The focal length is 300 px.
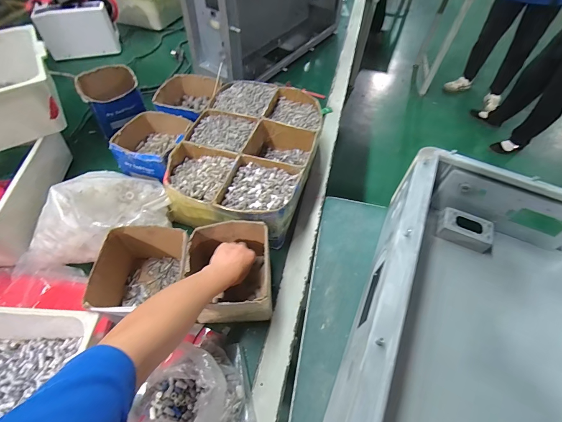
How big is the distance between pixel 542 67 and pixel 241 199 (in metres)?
1.965

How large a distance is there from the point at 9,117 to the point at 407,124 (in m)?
2.111

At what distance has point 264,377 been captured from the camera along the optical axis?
1.566 feet

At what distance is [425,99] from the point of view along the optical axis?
2.201m

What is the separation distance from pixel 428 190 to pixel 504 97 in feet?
7.072

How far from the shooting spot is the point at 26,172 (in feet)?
1.840

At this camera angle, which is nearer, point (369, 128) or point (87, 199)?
point (87, 199)

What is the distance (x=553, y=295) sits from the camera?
59.7 cm

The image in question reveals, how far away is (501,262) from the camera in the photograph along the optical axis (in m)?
0.618

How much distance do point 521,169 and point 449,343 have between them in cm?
199.1

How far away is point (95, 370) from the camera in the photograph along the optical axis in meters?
0.238

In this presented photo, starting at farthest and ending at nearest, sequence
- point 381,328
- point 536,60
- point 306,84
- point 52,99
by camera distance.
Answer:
point 536,60
point 306,84
point 52,99
point 381,328

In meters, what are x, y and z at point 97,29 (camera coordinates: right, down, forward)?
(-0.618, -0.609, 0.997)

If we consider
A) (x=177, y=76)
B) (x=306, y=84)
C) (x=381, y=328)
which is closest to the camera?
(x=381, y=328)

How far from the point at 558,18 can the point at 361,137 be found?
126.7cm

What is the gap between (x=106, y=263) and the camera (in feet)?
1.597

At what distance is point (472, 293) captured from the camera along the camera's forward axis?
0.573 metres

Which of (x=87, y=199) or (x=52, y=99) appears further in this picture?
(x=52, y=99)

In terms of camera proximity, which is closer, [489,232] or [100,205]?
[100,205]

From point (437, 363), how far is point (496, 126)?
2.037 meters

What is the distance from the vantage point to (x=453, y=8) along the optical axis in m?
2.051

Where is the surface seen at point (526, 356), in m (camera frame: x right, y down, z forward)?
(0.418, 0.248, 0.505)

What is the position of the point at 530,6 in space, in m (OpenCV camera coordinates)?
(1.515, -1.238, 1.798)
